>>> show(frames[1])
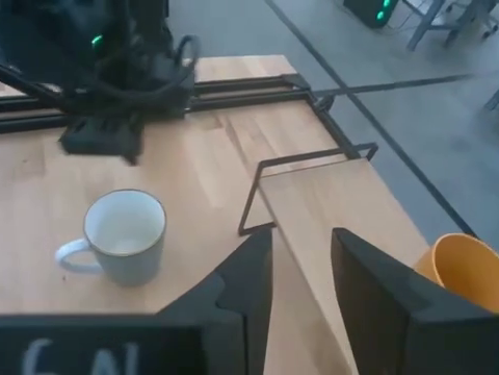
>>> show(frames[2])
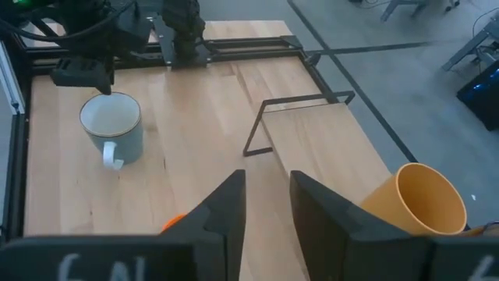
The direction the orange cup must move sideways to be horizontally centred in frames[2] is left.
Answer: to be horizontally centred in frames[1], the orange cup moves left.
